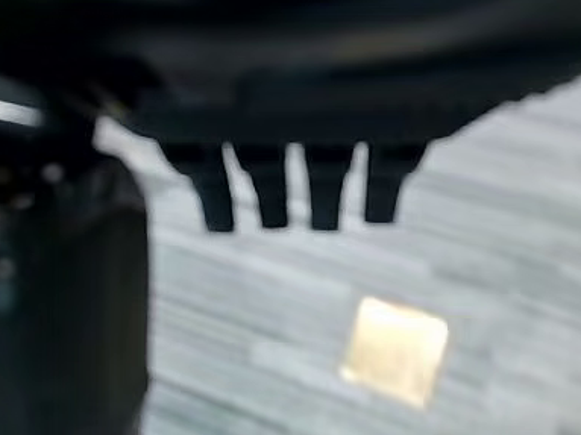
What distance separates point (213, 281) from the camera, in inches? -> 27.2 in
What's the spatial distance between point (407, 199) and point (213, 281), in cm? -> 31.1 cm
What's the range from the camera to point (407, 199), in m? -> 0.649 m
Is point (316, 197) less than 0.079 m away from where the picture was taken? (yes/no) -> No
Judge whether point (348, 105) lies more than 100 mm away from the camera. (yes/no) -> No
